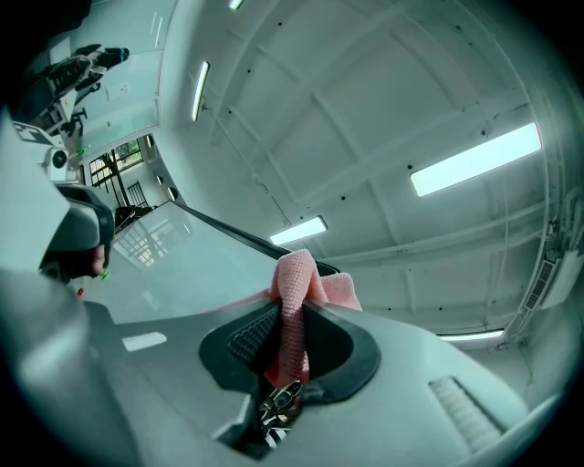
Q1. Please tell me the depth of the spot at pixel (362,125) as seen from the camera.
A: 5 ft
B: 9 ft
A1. A

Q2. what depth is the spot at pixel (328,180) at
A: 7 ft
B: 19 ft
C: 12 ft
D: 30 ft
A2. A

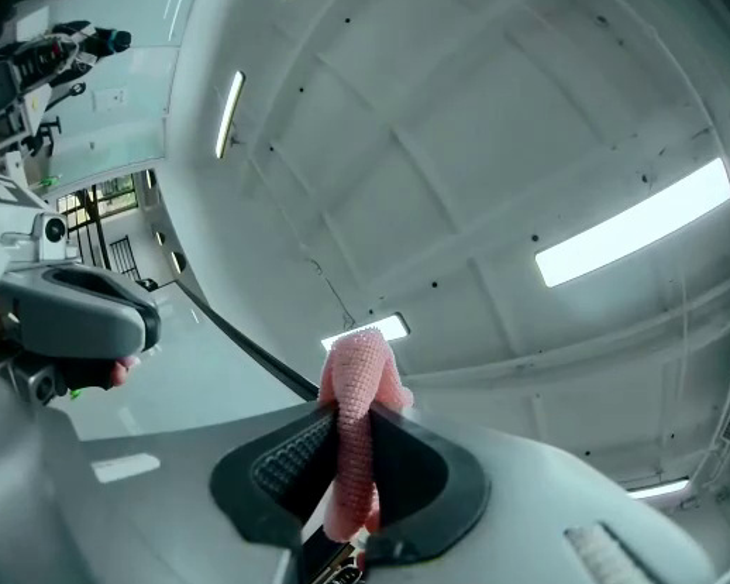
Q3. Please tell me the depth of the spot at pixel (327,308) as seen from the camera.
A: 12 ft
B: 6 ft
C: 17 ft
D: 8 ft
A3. A

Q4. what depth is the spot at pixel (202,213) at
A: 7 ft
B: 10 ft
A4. B

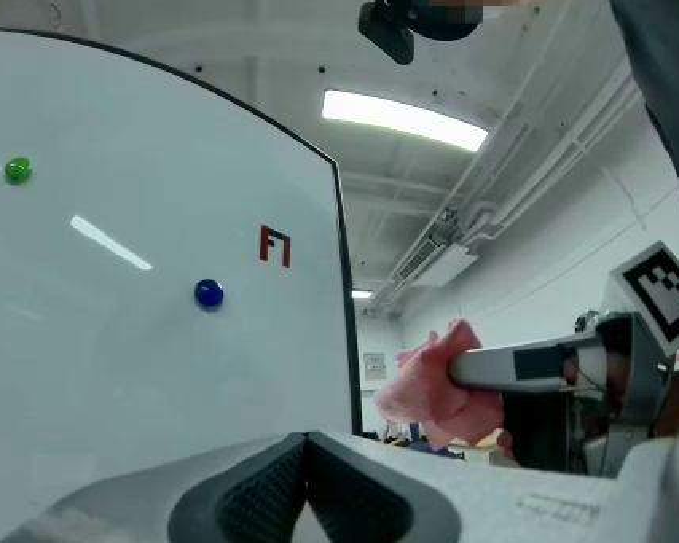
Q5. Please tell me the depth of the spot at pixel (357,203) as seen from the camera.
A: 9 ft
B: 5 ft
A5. A

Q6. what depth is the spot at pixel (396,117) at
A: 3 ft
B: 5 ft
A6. B

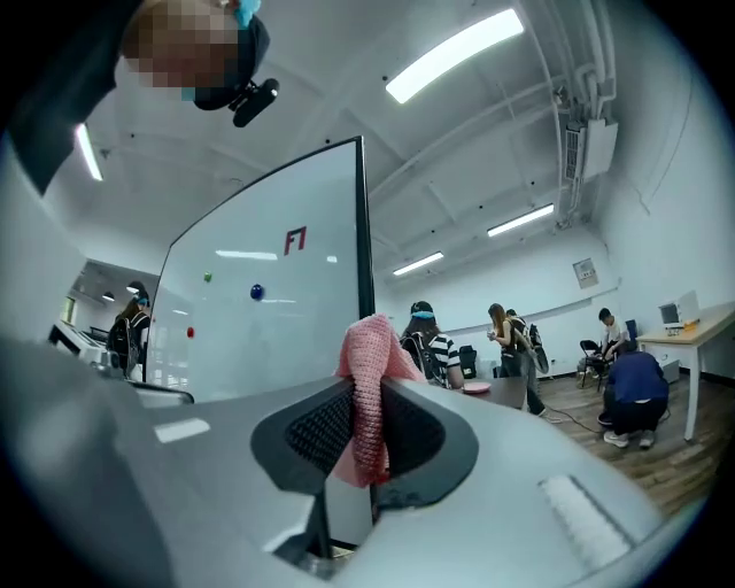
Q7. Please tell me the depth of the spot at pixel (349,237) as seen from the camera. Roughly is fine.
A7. 1 ft.

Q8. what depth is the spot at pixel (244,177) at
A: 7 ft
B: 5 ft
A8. A

